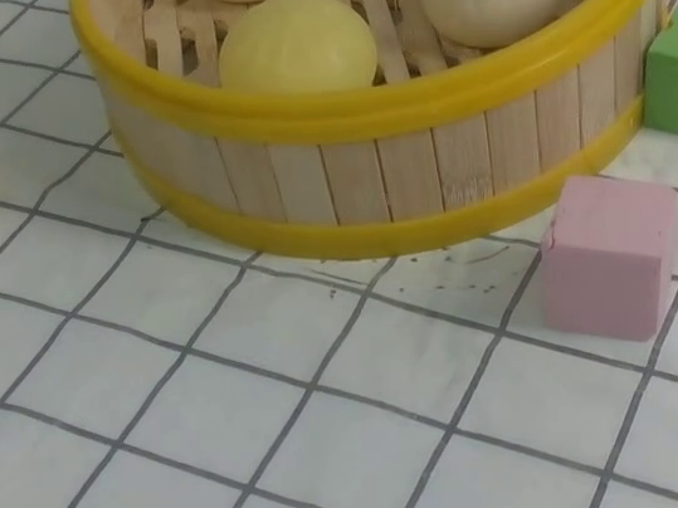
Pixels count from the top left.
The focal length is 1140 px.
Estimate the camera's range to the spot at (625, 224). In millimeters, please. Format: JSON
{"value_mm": 334}
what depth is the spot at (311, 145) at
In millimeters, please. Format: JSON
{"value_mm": 361}
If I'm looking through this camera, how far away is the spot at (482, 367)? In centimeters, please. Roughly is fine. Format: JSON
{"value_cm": 35}
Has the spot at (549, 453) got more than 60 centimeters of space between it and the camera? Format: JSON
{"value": false}
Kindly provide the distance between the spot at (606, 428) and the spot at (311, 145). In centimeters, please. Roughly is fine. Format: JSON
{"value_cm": 13}
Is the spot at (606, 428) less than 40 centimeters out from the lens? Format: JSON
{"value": true}
